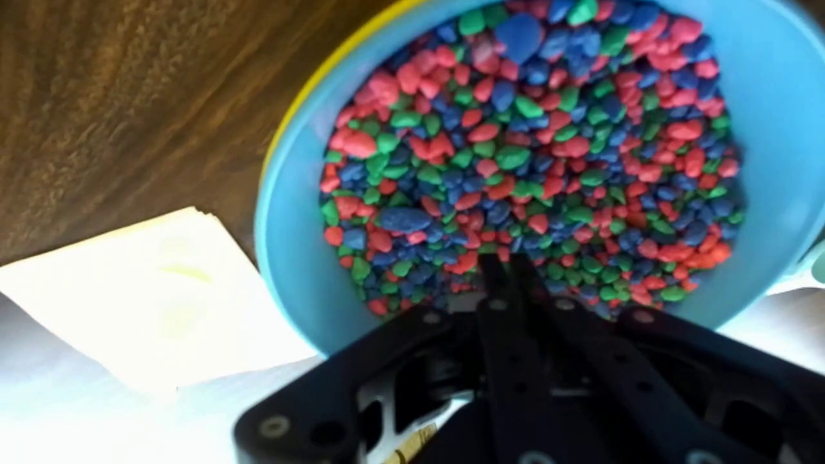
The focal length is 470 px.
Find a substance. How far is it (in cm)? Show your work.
Pixel: (515, 161)
Endpoints: (325, 158), (737, 158)
Size in the image = 737 - 325 = 412 px
Physical size ≈ 13.8 cm
Distance from the camera = focal length · physical size / size in the image = 470 · 13.8 / 412 = 15.7 cm
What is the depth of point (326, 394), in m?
0.092
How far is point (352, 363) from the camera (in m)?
0.102
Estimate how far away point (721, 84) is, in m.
0.145
